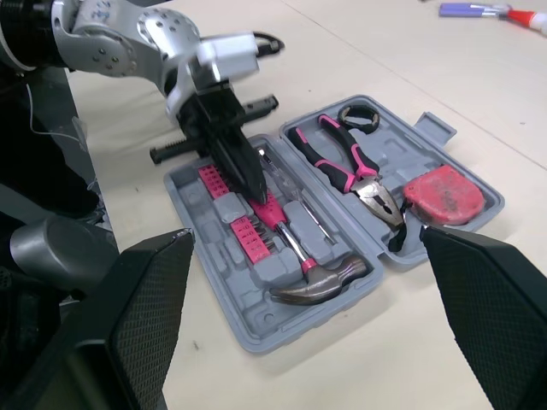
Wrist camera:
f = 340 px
| closer to viewer the hammer @ x=318, y=278 vs the black tape roll @ x=355, y=117 | the hammer |
| range to the point at x=384, y=295 | 25.6cm |
| the point at x=377, y=193 camera depth | 29.7cm |
| the point at x=144, y=214 to the black tape roll @ x=355, y=117 straight line | 24.9cm |
| dist the hammer @ x=318, y=278 to the point at x=134, y=193 | 20.9cm |
| the point at x=441, y=190 vs the point at x=134, y=193 nearer camera | the point at x=441, y=190 |
| depth to the point at x=507, y=111 | 38.3cm |
